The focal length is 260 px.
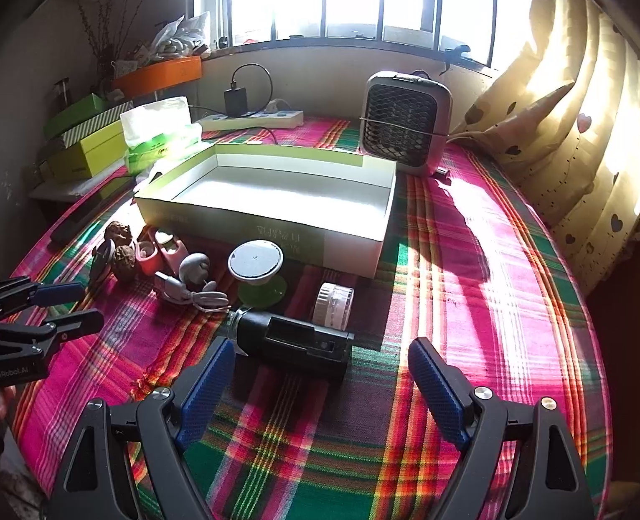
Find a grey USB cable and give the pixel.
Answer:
(191,293)

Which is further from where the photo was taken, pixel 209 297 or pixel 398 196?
pixel 398 196

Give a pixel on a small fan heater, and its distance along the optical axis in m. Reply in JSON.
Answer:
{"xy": [405, 122], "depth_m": 0.269}

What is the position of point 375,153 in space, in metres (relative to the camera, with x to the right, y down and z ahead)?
(0.074, -0.143, 0.318)

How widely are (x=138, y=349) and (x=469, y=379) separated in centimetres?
21.2

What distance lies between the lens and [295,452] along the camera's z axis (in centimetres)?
9.8

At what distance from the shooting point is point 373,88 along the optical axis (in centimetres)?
26.9

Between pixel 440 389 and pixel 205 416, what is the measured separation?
8.4 cm

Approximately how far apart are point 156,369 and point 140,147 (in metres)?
0.39

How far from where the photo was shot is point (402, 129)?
10.89 inches

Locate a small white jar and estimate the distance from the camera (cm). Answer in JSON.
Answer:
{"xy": [333, 303], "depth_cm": 13.8}

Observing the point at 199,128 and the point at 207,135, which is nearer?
the point at 199,128

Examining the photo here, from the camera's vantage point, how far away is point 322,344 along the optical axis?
4.87 inches

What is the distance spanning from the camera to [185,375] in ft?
0.25

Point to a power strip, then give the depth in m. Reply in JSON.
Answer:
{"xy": [254, 117], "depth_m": 0.471}

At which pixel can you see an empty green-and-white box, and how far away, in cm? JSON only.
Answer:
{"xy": [279, 201], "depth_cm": 25.4}

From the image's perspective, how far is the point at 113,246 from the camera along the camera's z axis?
0.17 m

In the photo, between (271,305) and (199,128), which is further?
(199,128)

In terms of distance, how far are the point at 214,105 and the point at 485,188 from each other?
745mm

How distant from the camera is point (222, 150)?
0.31m

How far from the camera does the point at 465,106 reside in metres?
0.47

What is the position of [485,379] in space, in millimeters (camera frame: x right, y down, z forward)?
(103, 72, 123)
